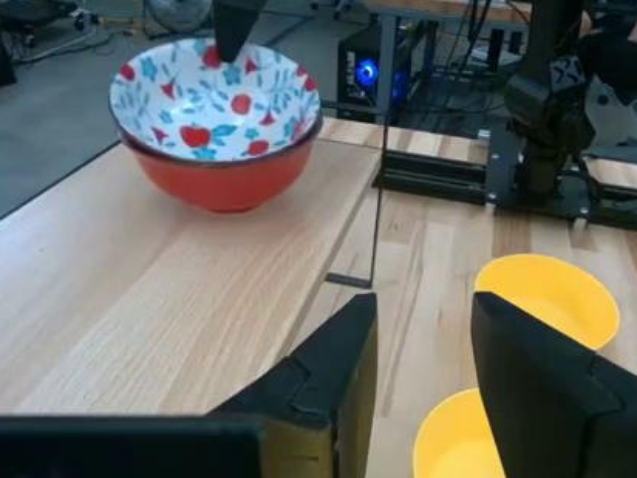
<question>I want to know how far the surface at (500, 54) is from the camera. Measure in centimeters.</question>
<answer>Approx. 284.1 centimeters.</answer>
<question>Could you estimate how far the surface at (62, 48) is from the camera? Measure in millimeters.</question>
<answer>Approx. 3665 millimeters.</answer>
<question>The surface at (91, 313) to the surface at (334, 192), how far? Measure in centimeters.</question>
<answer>Approx. 16.7 centimeters.</answer>
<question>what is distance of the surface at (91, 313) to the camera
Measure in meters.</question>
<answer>Approx. 0.259 meters.</answer>
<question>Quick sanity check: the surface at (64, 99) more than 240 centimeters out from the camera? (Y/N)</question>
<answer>Y.</answer>
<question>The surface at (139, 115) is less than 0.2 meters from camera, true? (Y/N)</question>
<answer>N.</answer>
